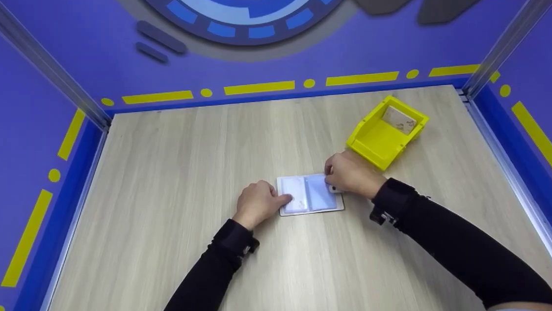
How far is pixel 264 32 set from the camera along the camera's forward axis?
0.648 metres

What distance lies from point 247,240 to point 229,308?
0.533 ft

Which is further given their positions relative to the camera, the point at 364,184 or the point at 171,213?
the point at 171,213

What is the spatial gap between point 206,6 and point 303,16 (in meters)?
0.229

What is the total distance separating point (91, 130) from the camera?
83.6 centimetres

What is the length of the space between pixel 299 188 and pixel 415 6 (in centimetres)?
51.7

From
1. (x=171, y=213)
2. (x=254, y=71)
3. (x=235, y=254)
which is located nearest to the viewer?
(x=235, y=254)

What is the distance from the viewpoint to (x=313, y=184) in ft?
2.228

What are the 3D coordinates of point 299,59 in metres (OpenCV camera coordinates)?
(0.066, -0.270, 0.725)

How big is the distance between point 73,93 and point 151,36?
324mm

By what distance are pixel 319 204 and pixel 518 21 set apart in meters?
0.676

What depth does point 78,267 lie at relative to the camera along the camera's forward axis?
61.8 cm

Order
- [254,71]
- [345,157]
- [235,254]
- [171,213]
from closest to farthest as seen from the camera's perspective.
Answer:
[235,254]
[345,157]
[171,213]
[254,71]

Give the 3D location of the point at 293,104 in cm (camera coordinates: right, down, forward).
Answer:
(5.5, -16.2, 83.0)

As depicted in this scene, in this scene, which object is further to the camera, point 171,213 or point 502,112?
point 502,112

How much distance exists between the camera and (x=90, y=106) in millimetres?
804

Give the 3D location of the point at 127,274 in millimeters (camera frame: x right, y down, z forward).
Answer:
(-343, 276, 602)

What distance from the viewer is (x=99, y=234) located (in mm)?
652

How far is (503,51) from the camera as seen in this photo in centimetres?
71.3

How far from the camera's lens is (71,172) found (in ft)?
2.435

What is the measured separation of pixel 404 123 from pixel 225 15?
0.554 m

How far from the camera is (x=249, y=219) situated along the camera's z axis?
0.532m

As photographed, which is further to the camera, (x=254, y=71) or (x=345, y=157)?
(x=254, y=71)
